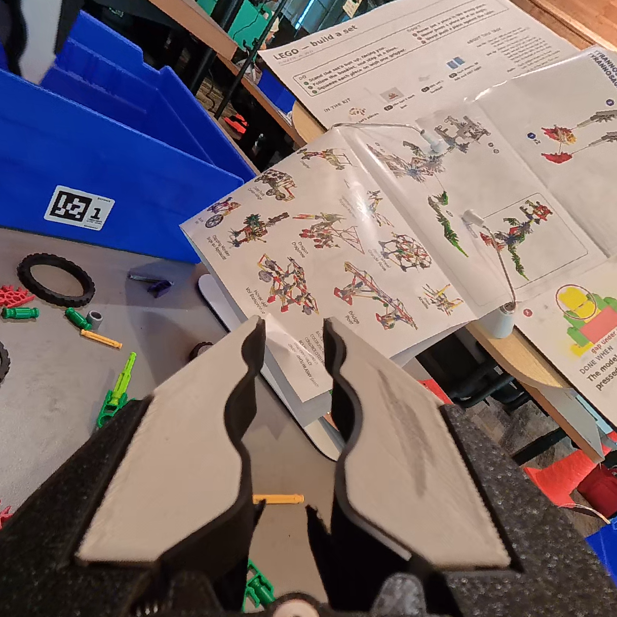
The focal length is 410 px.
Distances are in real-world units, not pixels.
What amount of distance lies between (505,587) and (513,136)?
405mm

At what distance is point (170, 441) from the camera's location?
8.0cm

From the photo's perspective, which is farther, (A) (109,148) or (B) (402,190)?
(B) (402,190)

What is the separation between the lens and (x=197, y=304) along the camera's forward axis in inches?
14.54

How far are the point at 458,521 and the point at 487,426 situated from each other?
341.5 cm

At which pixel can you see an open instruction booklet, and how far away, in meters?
(417,246), 0.292 meters

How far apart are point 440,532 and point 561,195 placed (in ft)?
1.21

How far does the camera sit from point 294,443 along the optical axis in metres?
0.31

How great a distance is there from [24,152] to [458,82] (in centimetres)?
36.6

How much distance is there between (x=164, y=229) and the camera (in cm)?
35.9

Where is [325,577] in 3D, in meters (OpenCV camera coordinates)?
(0.010, 0.171, 0.236)

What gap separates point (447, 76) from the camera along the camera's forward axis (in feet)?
1.38

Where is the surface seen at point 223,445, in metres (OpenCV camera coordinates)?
(-0.017, 0.028, 0.079)

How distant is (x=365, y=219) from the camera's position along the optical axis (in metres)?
0.29

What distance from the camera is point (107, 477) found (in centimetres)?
7.1

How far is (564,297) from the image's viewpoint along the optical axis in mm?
312

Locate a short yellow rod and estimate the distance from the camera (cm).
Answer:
(278, 499), 25.4 cm
